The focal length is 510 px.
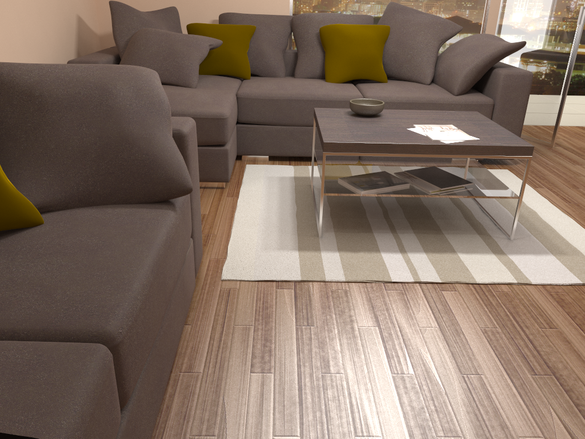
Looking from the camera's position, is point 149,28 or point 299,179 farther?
point 149,28

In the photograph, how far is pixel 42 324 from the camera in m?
1.16

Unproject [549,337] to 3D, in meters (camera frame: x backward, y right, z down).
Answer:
(-2.08, 1.06, 0.48)

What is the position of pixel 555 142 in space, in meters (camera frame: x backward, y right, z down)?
(-4.94, 2.57, -0.76)

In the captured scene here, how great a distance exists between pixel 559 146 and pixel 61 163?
4.57 metres

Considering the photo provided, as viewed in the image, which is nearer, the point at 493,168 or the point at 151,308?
the point at 151,308

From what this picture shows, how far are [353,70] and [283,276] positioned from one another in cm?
250

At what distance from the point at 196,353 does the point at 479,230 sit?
1.88 meters

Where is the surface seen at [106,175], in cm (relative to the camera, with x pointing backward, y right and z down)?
(-175, -64, -15)

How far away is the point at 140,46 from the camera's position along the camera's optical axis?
3898 millimetres

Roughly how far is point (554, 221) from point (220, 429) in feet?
8.22

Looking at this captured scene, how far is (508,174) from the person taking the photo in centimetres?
397

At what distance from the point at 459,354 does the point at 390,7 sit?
11.9 ft

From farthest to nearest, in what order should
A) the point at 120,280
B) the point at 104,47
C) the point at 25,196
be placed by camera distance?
the point at 104,47, the point at 25,196, the point at 120,280

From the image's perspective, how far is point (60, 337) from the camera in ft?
3.76

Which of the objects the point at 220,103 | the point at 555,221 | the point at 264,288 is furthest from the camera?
the point at 220,103

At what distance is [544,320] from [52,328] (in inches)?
76.3

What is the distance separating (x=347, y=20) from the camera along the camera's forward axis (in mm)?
4594

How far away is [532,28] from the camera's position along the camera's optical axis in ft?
15.6

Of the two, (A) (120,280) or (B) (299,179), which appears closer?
(A) (120,280)

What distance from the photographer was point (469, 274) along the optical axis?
8.25 feet

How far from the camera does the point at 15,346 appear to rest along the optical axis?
1.08 meters

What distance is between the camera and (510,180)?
3.85 meters
